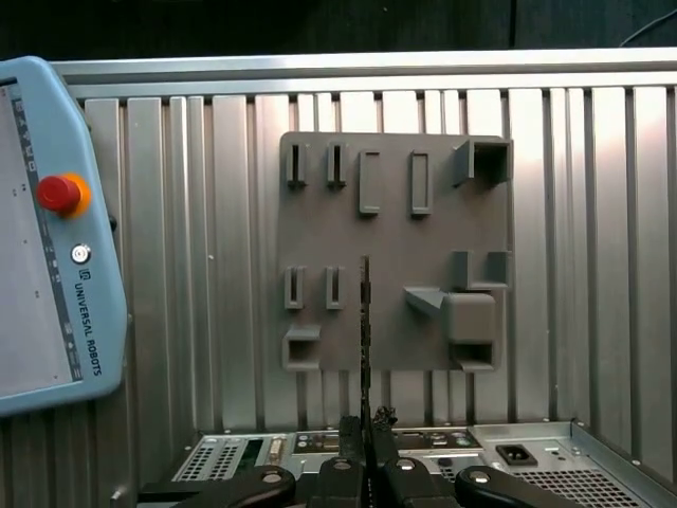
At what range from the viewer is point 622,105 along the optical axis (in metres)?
0.393

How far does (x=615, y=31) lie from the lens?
124.6 cm

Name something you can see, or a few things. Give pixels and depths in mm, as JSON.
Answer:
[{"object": "teach pendant", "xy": [42, 243], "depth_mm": 353}, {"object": "plate", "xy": [424, 243], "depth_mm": 384}]

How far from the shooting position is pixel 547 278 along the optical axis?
39.3 cm

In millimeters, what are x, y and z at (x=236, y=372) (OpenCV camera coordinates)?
(-94, 105, 391)

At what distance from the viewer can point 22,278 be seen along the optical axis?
1.165 ft

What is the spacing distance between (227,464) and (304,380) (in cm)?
9.8

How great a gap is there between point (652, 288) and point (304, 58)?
394 millimetres

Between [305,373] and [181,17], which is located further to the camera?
[181,17]

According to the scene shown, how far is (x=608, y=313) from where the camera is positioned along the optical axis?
0.393 m

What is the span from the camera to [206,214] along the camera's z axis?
1.274 ft

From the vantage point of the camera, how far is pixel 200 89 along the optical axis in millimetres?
387

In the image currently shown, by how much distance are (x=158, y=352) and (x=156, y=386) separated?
0.032m

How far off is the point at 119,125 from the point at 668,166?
51.8cm

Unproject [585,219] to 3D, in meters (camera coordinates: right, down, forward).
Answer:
(0.235, -0.038, 0.393)

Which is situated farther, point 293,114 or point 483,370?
point 293,114

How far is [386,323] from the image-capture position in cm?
38.5

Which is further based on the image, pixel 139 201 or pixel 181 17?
pixel 181 17
